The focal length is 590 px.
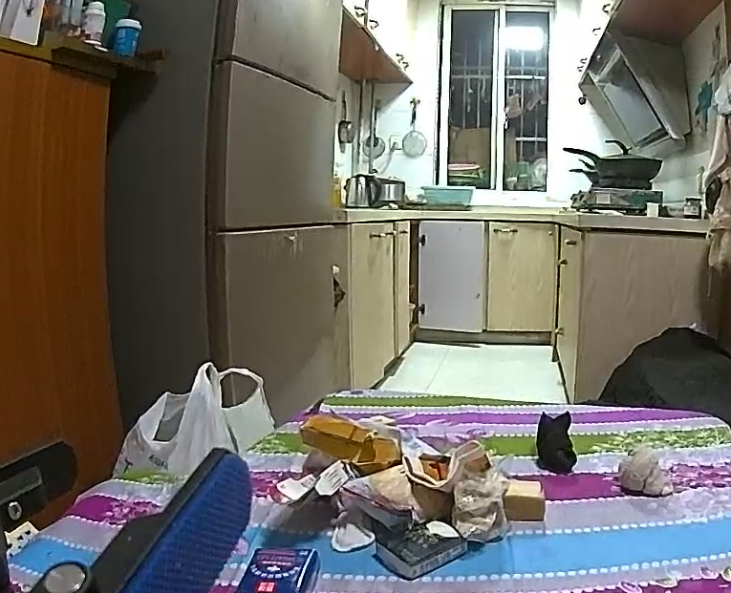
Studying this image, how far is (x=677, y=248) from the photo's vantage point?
1.781 metres

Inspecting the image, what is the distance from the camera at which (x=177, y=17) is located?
115.9 centimetres

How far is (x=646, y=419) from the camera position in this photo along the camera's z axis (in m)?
0.730

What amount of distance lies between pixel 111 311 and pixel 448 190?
9.003 ft

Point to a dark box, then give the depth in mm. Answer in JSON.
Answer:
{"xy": [420, 552], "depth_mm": 446}

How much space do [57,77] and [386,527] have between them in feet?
3.246

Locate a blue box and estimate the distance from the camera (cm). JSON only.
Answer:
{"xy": [277, 581], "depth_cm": 40.1}

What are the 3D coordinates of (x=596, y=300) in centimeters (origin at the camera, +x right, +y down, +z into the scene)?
(78.4, 1.4, 189.2)

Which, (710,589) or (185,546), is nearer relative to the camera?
(185,546)

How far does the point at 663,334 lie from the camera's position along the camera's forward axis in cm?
176.3

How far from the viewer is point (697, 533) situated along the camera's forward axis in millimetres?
437

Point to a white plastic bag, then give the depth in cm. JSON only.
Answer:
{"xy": [196, 423], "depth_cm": 96.3}

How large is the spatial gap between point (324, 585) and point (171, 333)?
2.979 ft

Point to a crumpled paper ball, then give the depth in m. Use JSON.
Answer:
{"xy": [645, 473], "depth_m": 0.526}

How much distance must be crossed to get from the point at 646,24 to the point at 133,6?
2.056 meters

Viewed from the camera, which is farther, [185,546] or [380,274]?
[380,274]

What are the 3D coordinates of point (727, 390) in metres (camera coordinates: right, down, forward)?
(1.001, 0.273, 1.404)

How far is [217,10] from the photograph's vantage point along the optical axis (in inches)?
44.25

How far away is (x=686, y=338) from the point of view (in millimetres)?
1667

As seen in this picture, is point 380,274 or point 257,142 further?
point 380,274

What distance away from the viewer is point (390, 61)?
321.5 cm
